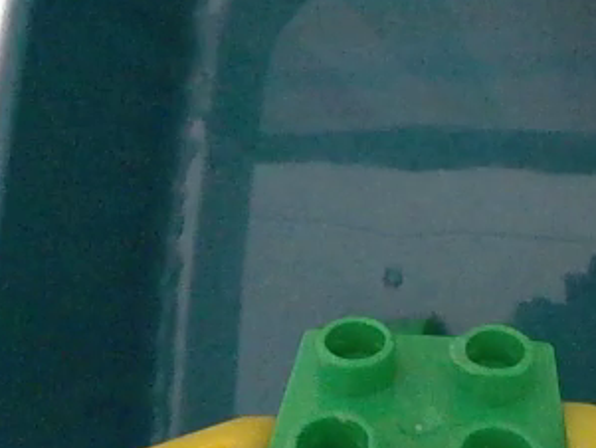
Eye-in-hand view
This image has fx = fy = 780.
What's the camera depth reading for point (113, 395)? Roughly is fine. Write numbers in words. twenty-two centimetres
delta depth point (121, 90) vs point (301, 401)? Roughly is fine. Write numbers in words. fourteen centimetres
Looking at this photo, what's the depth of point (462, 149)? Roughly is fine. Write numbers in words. twenty-one centimetres
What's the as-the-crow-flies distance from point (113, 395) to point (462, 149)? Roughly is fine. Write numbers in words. twelve centimetres
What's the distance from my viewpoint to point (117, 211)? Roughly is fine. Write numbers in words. twenty-three centimetres
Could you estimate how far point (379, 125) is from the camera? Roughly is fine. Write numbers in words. twenty-two centimetres
